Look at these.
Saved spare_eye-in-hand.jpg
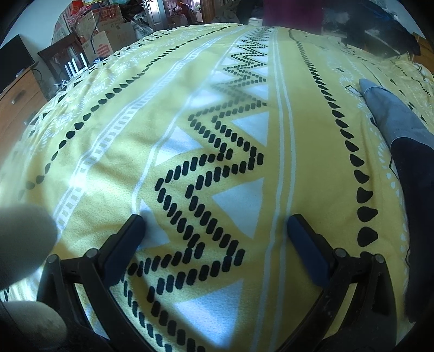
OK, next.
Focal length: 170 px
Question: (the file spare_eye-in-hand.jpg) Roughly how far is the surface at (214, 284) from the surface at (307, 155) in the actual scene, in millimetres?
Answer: 115 mm

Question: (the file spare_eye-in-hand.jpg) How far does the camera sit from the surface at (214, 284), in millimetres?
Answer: 82 mm

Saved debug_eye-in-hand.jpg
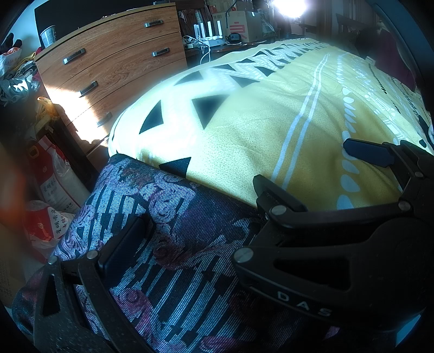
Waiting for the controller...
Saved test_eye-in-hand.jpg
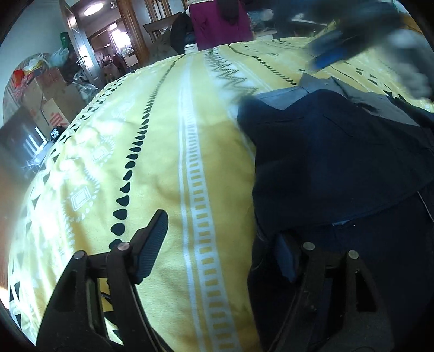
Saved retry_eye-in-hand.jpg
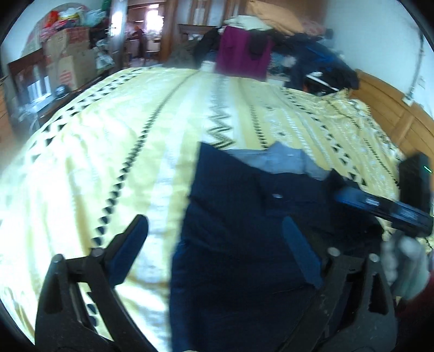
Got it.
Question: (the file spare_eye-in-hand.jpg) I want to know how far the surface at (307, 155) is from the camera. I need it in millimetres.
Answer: 121 mm

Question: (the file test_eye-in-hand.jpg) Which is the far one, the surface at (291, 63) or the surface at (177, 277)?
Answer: the surface at (291, 63)

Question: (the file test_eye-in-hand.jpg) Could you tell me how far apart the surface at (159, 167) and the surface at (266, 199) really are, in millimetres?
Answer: 148 mm

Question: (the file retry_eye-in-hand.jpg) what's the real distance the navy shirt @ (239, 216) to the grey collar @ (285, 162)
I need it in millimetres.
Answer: 232 mm

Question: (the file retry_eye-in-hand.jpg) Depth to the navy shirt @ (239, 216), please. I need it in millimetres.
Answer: 276 mm

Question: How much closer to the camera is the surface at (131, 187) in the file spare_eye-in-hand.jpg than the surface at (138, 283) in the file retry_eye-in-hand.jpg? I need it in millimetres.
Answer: 69 mm

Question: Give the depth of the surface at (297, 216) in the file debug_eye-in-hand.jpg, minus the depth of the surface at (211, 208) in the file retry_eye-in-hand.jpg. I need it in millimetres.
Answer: -214 mm

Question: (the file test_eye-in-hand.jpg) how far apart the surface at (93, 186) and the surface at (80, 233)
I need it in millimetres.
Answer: 83 mm

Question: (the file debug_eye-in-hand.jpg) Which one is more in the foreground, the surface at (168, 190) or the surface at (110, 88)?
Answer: the surface at (168, 190)

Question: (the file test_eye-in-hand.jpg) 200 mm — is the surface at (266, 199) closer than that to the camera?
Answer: yes

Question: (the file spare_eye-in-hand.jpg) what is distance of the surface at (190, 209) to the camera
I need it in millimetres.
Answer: 106 mm

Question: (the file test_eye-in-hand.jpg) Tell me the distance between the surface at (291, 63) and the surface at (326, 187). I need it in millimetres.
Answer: 488 mm

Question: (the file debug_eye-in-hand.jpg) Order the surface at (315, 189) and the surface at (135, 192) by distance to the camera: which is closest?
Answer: the surface at (315, 189)

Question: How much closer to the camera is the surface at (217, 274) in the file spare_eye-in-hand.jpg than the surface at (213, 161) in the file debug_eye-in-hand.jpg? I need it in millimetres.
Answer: 51 mm

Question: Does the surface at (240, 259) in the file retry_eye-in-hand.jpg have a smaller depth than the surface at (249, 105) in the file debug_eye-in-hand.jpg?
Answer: no

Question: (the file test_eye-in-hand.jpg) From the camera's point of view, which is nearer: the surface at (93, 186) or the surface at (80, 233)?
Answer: the surface at (80, 233)

